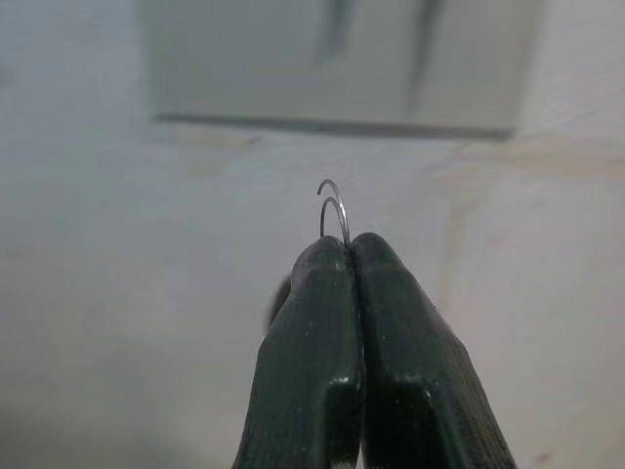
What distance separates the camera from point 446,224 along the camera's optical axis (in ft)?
1.130

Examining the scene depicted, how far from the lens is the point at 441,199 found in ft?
1.099

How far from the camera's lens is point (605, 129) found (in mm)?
287

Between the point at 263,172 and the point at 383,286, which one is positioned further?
the point at 263,172

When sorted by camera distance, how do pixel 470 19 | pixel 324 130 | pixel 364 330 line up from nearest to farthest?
pixel 364 330 → pixel 470 19 → pixel 324 130

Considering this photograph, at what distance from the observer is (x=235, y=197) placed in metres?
0.375

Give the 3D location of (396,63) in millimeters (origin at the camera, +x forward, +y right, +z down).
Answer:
(290, 63, -120)

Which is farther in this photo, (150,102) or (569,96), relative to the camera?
(150,102)

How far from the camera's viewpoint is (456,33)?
273mm

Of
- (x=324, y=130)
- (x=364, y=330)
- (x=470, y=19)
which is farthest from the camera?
(x=324, y=130)

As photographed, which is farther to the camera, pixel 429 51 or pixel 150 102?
pixel 150 102

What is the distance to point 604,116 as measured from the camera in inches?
11.13

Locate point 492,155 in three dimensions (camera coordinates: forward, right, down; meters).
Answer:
(0.310, 0.142, -0.057)

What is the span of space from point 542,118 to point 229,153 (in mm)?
250

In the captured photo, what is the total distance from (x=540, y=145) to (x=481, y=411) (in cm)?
29.9

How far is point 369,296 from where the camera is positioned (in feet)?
0.229

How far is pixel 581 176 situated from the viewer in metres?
0.306

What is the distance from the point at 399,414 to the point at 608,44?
0.311 meters

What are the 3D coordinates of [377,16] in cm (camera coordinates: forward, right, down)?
(27.8, 4.6, -14.9)

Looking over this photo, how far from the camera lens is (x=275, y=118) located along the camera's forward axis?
33.1 cm

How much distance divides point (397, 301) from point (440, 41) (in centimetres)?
26.5

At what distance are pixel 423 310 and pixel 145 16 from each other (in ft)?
1.121

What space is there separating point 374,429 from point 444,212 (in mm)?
302
